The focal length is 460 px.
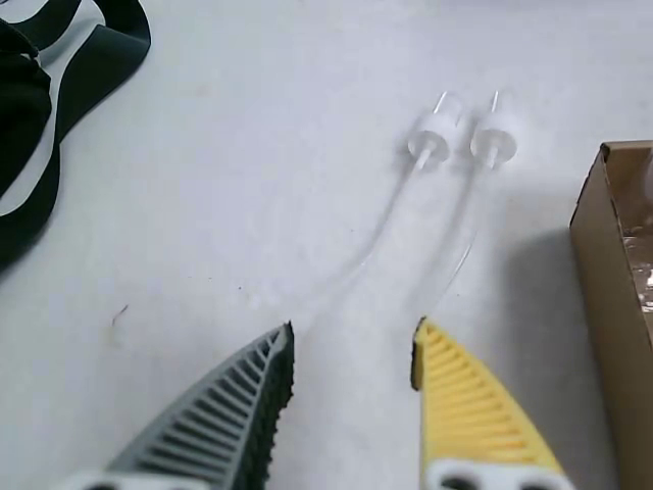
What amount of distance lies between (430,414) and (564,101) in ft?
0.846

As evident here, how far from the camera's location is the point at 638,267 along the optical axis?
20.6cm

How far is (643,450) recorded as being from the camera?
0.146 metres

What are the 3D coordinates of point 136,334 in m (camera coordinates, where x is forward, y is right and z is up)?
(0.230, -0.095, -0.044)

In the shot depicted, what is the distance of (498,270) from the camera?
0.222 m

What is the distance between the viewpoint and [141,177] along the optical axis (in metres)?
0.299

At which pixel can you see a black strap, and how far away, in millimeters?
[21,70], 326 millimeters

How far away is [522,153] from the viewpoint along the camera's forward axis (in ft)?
0.860

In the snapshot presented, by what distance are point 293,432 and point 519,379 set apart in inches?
3.81

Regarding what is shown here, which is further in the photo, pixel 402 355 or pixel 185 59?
pixel 185 59

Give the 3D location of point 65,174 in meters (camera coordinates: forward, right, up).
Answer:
(0.312, -0.176, 0.049)

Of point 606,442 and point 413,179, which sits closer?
point 606,442

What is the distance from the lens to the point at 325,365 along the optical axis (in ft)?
0.680

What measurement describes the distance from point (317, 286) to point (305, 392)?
53 millimetres

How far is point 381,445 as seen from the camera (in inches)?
7.30

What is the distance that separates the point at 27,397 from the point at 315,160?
0.640ft

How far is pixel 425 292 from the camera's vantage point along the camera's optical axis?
0.221 meters
